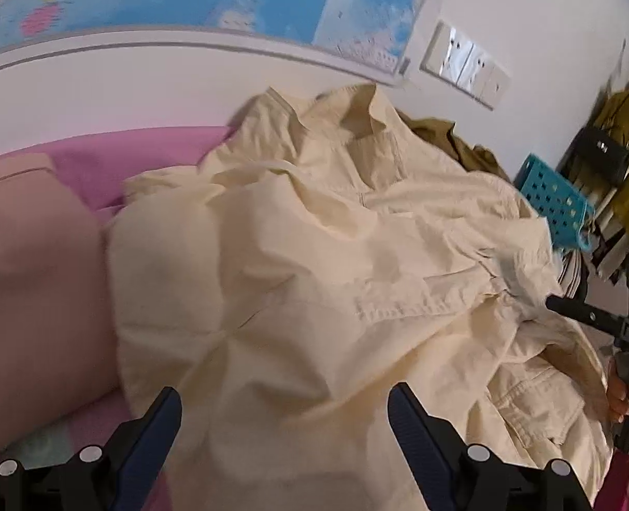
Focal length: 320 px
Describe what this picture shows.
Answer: A crumpled cream garment lies on pink and purple bedding against a white wall, with dark gripper jaws reaching in from the bottom and another dark tool at the right.
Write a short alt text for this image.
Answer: Gripper jaws in front of a rumpled cream garment on a bed.
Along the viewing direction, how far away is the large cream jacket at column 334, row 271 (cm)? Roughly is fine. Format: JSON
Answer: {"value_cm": 22}
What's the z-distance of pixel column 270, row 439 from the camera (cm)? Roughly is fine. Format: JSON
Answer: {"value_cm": 13}
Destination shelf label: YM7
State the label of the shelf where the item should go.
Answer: The item should go to the shelf labelled YM7.
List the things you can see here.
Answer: There is a cream garment, pink and purple fabric, a white wall panel with switches or sockets, part of a colourful blue poster, a teal basket with holes, some hanging items and dark gripper jaws.
